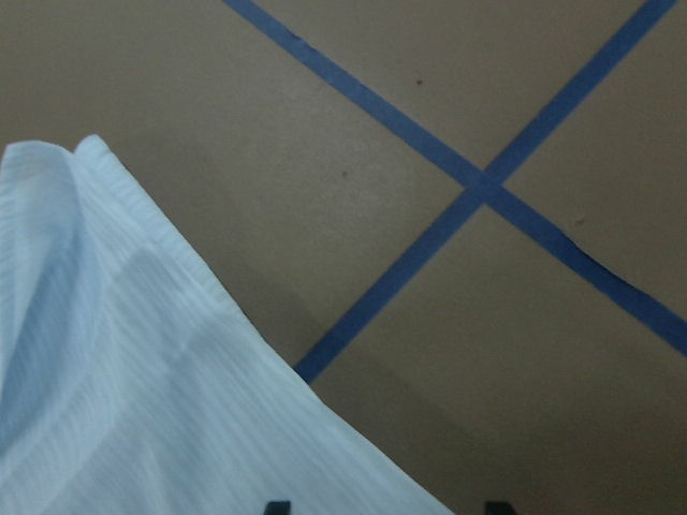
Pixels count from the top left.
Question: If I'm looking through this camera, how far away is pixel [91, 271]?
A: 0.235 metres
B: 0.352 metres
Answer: A

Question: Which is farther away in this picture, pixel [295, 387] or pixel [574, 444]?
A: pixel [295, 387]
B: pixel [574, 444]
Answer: A

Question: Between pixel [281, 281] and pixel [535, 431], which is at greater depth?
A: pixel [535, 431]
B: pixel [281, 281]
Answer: B

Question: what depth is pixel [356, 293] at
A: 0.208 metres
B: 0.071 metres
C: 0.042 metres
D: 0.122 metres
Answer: A

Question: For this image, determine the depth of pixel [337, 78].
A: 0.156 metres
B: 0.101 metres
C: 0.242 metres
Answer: C

